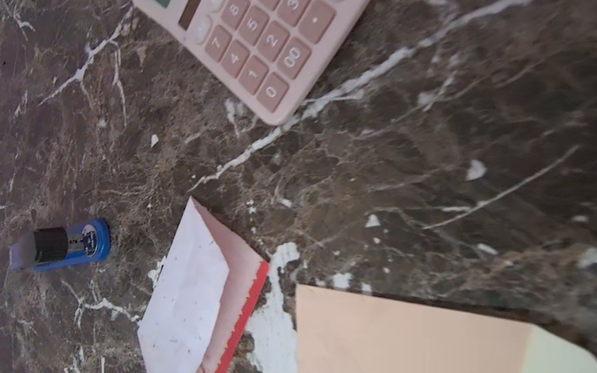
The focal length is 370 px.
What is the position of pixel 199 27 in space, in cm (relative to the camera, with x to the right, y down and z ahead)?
(-6.6, -9.8, 23.3)

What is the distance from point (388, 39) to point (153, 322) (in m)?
0.251

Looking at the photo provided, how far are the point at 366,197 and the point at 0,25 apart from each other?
0.574 meters

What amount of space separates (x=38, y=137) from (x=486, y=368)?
471mm

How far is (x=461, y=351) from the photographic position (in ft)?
0.586

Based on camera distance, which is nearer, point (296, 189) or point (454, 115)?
point (454, 115)

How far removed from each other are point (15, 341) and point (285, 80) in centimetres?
48.1

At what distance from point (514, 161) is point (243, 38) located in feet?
0.501

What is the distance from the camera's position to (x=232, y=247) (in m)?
0.248

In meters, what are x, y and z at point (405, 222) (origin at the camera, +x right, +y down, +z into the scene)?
(0.052, 0.016, 0.195)

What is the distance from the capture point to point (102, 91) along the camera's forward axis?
1.095 ft

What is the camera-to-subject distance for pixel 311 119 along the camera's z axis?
0.724 ft

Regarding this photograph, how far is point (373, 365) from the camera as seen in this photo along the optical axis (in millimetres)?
201

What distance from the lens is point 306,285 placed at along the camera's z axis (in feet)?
0.725

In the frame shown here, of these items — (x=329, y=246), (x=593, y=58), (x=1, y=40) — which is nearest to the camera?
(x=593, y=58)

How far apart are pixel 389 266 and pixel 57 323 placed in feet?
1.214

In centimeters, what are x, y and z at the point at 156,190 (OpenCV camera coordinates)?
(-11.8, 0.3, 29.2)

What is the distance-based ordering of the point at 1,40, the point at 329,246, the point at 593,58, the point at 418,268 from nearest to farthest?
the point at 593,58 → the point at 418,268 → the point at 329,246 → the point at 1,40

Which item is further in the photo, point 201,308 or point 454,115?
point 201,308

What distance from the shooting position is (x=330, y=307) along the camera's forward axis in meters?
0.213

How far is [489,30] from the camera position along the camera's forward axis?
0.580 feet

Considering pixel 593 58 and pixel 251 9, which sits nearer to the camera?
pixel 593 58

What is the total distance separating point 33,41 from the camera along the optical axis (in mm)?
410
